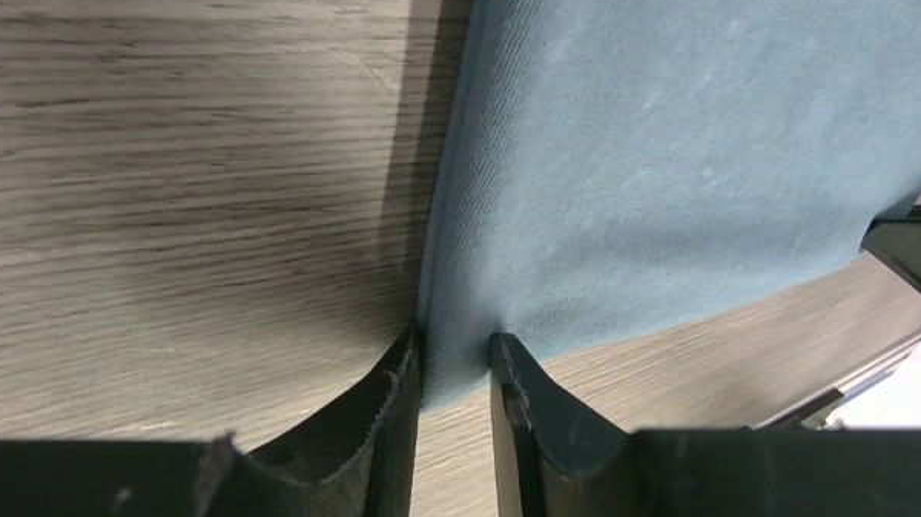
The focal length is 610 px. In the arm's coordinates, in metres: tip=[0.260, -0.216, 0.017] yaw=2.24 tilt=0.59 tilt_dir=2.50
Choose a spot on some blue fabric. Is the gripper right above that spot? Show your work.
Blue fabric: at (709, 83)
Going straight down, the gripper lands at: (457, 337)
Error right in the image ≈ 0.072 m
Error up in the image ≈ 0.049 m
Image right, in the arm's axes = (cos(yaw), sin(yaw)) = (cos(2.24), sin(2.24)) = (-0.620, 0.784)
Image up, in the arm's axes = (-sin(yaw), cos(yaw)) = (-0.784, -0.620)
Move = error right × image right + error up × image up = 0.072 × (-0.620, 0.784) + 0.049 × (-0.784, -0.620) = (-0.083, 0.026) m
Target = tip + move = (0.260, -0.216) + (-0.083, 0.026) = (0.177, -0.190) m
Length of the move = √((-0.083)² + 0.026²) = 0.087 m
Lined up (within 0.02 m)? 0.087 ≥ 0.02, so no
